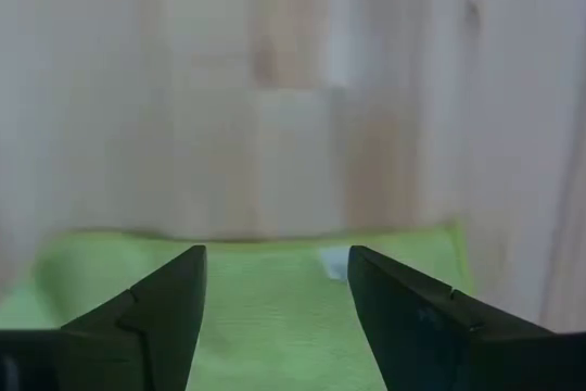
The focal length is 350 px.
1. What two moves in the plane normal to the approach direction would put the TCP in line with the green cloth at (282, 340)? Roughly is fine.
Correction is 1 cm right and 9 cm down.
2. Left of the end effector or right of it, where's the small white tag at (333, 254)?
right
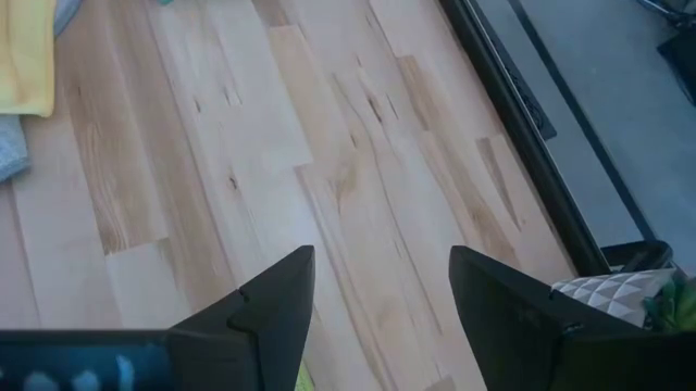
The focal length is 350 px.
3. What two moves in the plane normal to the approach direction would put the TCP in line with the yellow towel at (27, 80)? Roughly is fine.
Correction is 26 cm left and 5 cm up.
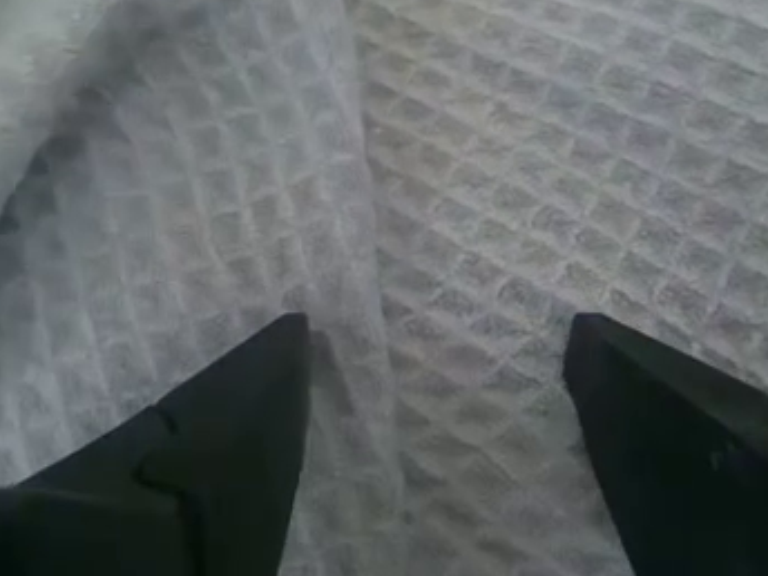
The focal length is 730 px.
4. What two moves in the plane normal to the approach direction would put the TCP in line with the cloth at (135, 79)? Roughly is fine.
Correction is 5 cm left and 3 cm up.
